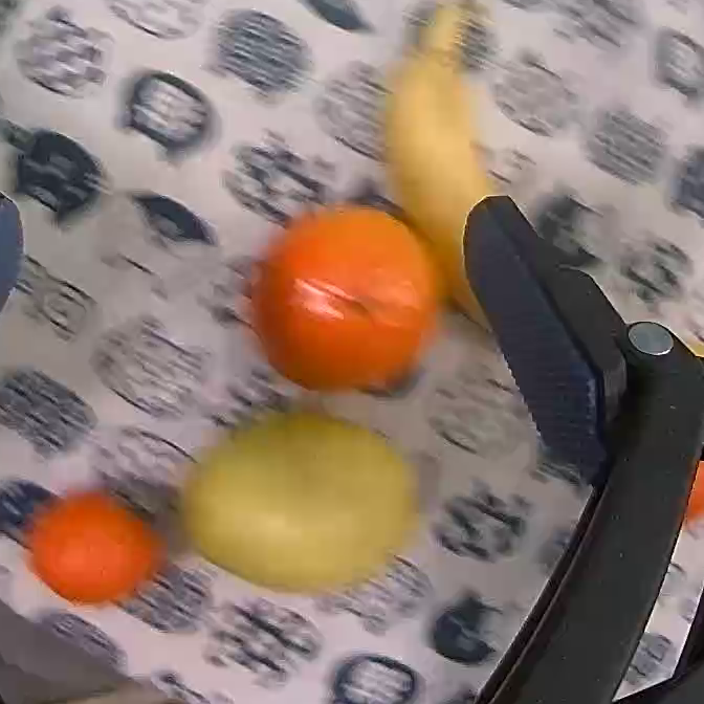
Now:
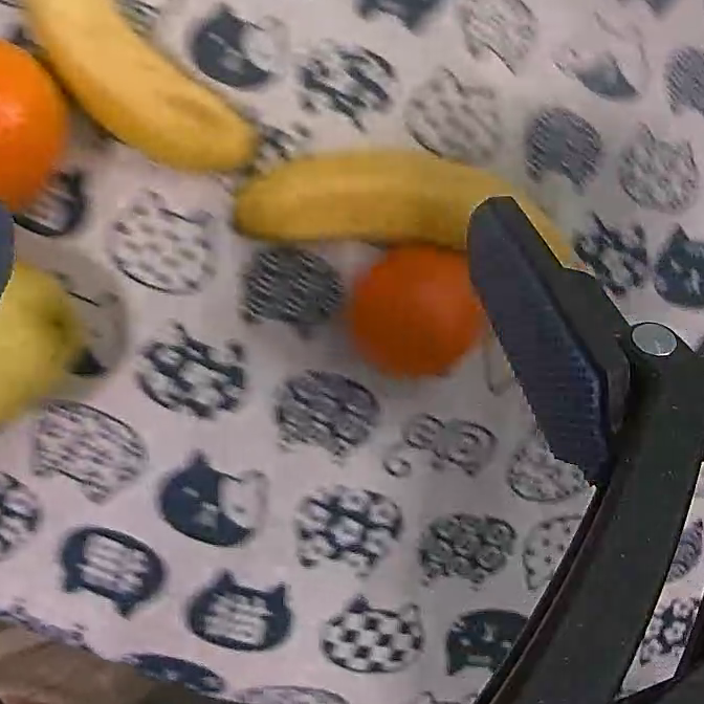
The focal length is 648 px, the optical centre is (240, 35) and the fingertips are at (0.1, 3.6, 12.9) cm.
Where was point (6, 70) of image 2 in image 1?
[393, 243]
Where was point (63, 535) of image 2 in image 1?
[334, 662]
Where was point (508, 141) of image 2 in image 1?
out of view
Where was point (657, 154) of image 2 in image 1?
out of view
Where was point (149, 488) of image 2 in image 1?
[422, 620]
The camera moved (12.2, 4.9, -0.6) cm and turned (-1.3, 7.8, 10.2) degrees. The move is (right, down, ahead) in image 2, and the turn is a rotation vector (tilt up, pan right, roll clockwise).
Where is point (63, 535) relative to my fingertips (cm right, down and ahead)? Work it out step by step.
In image 1: (334, 662)
Lens distortion: too large to triangulate
Depth by eye ≈ 17.7 cm
Right of the camera ≈ -6.5 cm
Down from the camera ≈ 18.3 cm
Offset = (right, down, depth) - fingertips = (-6.5, 18.3, 17.7) - (0.1, 3.6, 12.9) = (-6.6, 14.7, 4.8) cm
Between the fingers? no
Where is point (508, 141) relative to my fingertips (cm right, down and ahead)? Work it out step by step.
In image 1: out of view, so can't triangulate
Depth by eye ≈ 25.3 cm
Right of the camera ≈ 11.3 cm
Down from the camera ≈ 4.5 cm
Offset = (right, down, depth) - fingertips = (11.3, 4.5, 25.3) - (0.1, 3.6, 12.9) = (11.2, 0.9, 12.4) cm
Between the fingers? no
